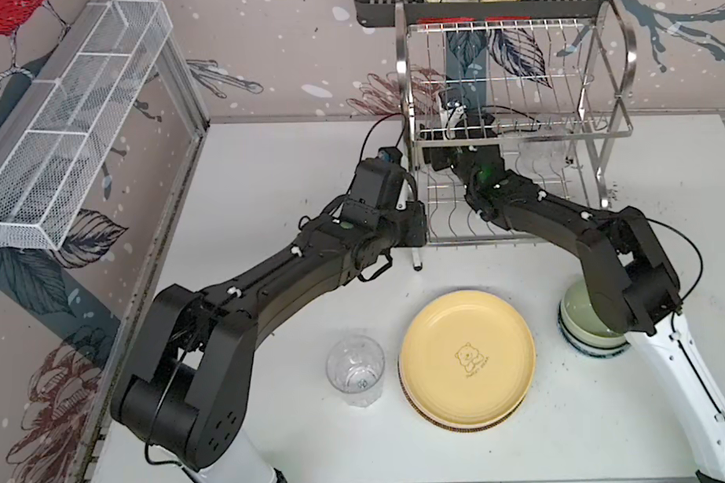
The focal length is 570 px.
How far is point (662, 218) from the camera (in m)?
1.07
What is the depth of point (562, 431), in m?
0.84
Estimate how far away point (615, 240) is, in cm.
70.8
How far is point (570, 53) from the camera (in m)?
1.16
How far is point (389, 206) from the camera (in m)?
0.73
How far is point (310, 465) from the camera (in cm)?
82.0
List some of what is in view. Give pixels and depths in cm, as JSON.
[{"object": "yellow plate", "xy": [466, 359], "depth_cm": 86.2}]
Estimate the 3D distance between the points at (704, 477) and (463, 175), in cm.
50.9
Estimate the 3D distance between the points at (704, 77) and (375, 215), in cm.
85.3
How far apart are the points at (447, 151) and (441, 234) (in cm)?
14.3
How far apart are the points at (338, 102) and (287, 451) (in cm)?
70.7
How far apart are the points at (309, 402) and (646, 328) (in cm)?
50.1
